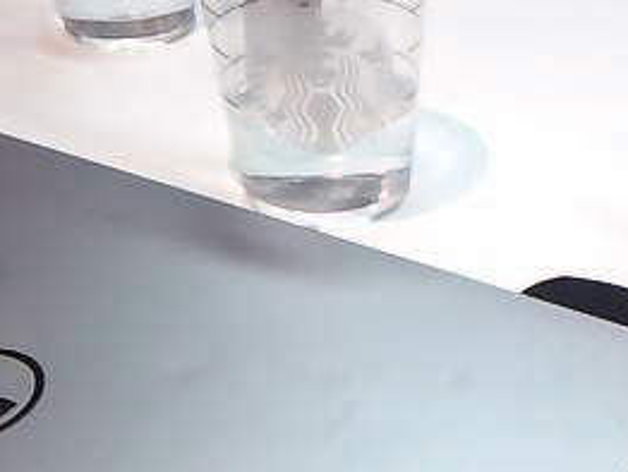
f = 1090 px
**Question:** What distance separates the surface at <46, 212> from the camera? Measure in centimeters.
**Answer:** 37.2

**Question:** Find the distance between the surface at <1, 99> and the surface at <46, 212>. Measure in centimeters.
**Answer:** 14.8

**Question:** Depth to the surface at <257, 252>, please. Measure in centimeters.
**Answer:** 34.3

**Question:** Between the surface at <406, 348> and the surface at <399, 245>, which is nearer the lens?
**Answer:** surface at <406, 348>

